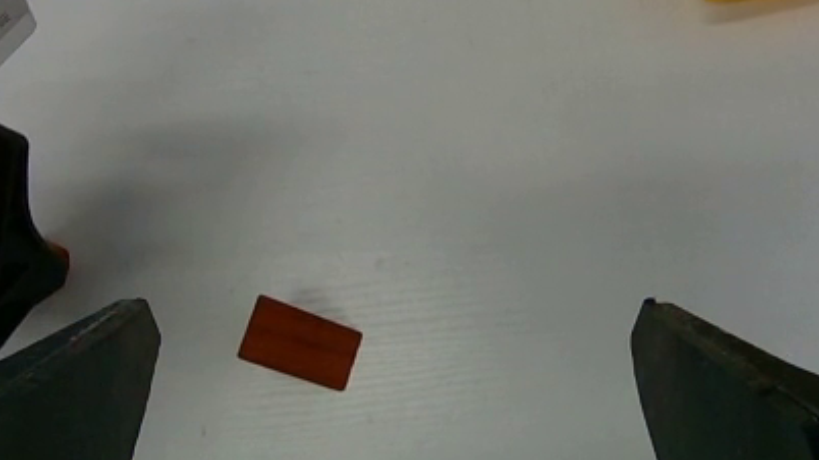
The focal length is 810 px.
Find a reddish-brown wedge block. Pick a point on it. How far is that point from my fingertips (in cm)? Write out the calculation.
Where the fingertips would meet: at (388, 318), depth ≈ 14.9 cm
Reddish-brown wedge block: at (288, 340), depth ≈ 36.1 cm
Forward = object depth − fingertip depth = 36.1 − 14.9 = 21.2 cm
Right of the fingertips ≈ -4.5 cm
Down from the fingertips ≈ 4.0 cm
Distance = √(forward² + right² + down²) = √(21.2² + (-4.5)² + 4.0²) = 22.0 cm
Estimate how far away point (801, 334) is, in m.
0.356
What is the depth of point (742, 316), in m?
0.361
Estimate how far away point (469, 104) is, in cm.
40.6
